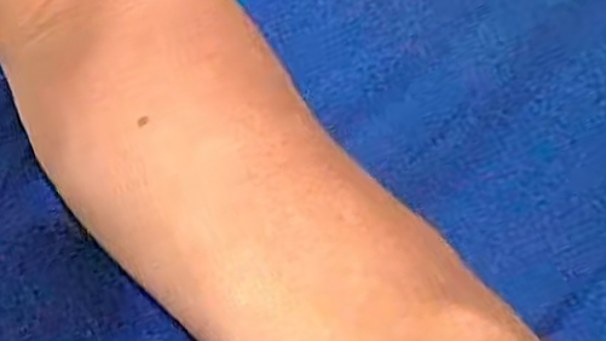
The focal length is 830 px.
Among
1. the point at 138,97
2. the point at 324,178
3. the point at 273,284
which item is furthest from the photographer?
the point at 138,97

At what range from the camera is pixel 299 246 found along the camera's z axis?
0.214 metres

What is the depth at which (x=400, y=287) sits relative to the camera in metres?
0.196

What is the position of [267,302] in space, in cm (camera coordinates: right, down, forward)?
(-0.9, 3.3, 21.0)

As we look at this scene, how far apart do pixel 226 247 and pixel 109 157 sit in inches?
2.27

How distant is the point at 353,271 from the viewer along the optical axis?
0.204 meters

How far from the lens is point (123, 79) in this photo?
0.870ft

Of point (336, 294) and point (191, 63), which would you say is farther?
point (191, 63)

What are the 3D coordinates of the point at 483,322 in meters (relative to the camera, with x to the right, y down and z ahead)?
(0.036, 0.031, 0.183)

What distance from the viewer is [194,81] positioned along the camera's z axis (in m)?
0.261

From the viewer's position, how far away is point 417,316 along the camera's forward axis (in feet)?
0.621

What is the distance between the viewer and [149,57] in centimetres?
26.8

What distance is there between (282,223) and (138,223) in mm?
49

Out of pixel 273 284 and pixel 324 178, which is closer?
pixel 273 284

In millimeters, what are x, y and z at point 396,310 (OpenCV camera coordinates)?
(20, 31, 193)

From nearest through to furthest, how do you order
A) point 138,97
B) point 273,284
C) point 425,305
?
1. point 425,305
2. point 273,284
3. point 138,97

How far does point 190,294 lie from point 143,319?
3.8 cm

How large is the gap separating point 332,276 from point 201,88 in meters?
0.083

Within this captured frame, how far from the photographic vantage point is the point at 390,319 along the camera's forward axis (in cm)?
19.2

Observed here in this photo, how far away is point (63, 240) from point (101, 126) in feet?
0.155

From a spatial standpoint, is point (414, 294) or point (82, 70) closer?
point (414, 294)

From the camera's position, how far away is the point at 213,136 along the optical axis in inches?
9.61

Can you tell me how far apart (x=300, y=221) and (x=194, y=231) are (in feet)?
0.100
